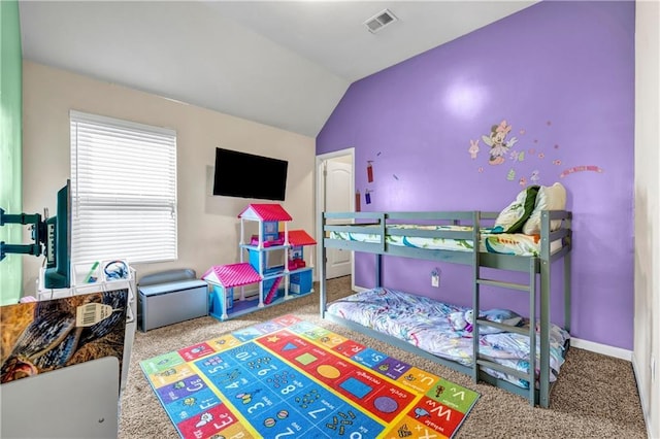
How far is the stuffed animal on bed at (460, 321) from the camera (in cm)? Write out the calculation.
Opposite edges: (448, 318), (472, 318)
Actual span: about 19.5 cm
Apparent span = 472 - 448 = 24 px
Focal length: about 290 px
Depth = focal length * actual span / apparent span = 290 * 19.5 / 24 = 235.6 cm
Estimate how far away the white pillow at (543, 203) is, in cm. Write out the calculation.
Opposite edges: (558, 182), (537, 234)
Actual span: about 36.5 cm
Apparent span = sqrt((558 - 537)^2 + (234 - 182)^2) = 56 px
Depth = focal length * actual span / apparent span = 290 * 36.5 / 56 = 189.0 cm
